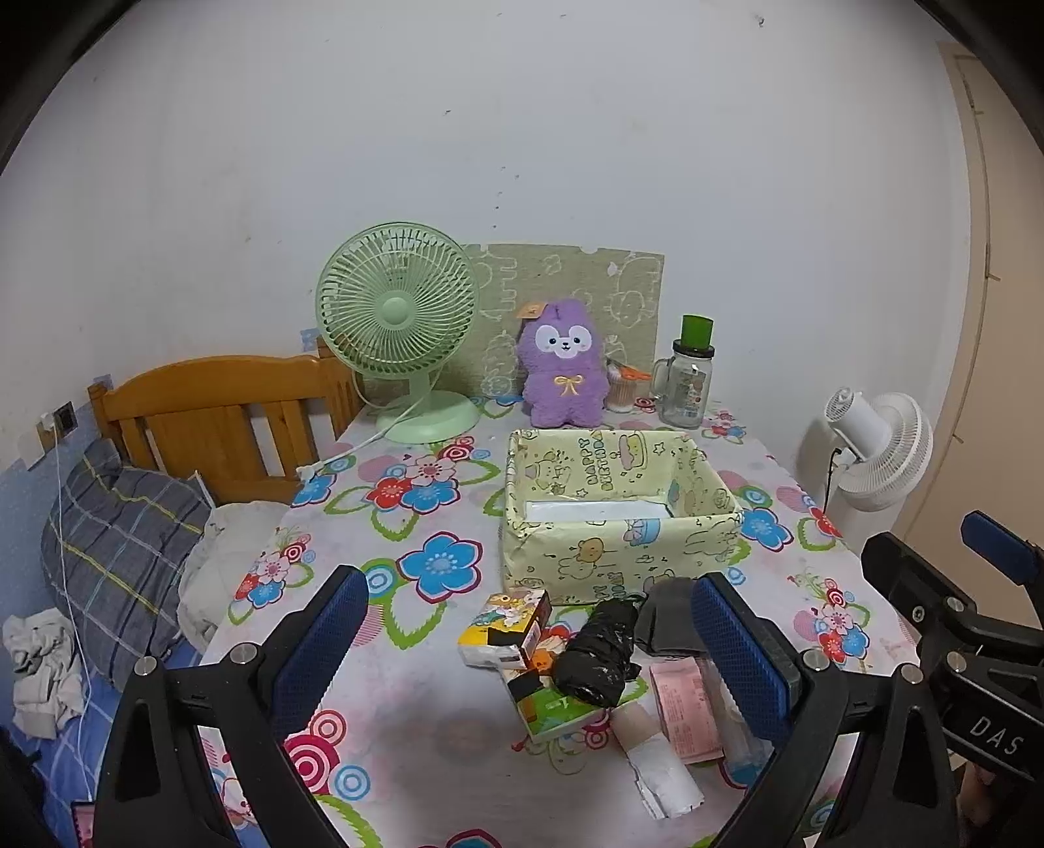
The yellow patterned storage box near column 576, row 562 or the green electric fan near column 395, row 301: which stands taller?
The green electric fan.
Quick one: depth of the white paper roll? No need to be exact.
Approximately 194 millimetres.
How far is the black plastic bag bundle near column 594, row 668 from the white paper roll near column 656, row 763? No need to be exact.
Approximately 83 millimetres.
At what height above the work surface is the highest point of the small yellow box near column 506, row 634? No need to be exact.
Approximately 45 millimetres.
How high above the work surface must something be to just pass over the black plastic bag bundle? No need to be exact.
Approximately 55 millimetres.
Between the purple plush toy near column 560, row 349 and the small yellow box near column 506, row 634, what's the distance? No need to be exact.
Approximately 462 millimetres.
